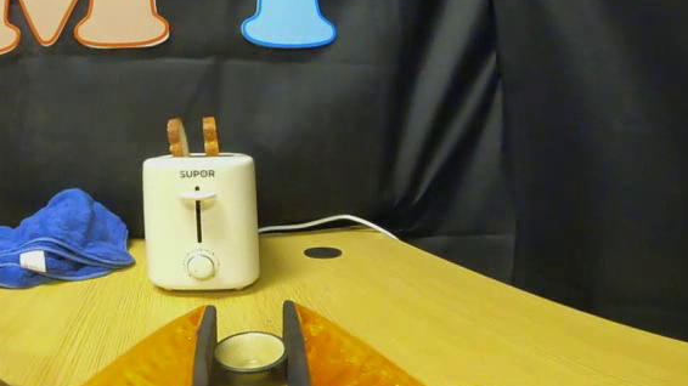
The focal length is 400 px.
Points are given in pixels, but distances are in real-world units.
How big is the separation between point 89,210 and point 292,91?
16.55 inches

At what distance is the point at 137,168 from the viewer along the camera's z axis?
0.589 meters

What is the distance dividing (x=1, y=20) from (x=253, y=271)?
0.611 m

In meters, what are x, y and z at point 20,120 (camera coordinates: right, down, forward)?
(-0.525, -0.120, 0.466)

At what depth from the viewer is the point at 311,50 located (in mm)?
660

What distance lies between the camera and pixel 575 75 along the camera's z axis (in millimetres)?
636

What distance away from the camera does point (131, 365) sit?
0.093 m

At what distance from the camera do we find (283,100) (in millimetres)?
657

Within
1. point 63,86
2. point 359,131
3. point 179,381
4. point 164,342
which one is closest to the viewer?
point 179,381

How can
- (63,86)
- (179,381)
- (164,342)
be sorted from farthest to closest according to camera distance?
(63,86) → (164,342) → (179,381)

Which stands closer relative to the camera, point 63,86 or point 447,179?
point 63,86

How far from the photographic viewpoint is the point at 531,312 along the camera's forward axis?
373 mm

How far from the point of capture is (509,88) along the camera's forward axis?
0.763 meters

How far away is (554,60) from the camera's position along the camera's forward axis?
26.10 inches

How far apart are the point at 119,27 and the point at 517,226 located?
0.895 metres

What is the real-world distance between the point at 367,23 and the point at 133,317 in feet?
2.218

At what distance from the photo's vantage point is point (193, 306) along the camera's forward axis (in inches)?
15.76

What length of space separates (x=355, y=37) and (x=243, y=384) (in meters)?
0.700

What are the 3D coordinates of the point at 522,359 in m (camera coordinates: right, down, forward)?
(0.159, 0.164, 0.284)

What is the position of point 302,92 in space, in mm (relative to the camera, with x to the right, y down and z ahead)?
(-71, -200, 665)

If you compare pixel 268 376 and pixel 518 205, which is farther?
pixel 518 205

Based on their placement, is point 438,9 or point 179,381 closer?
point 179,381

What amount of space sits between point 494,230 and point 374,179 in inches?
12.08
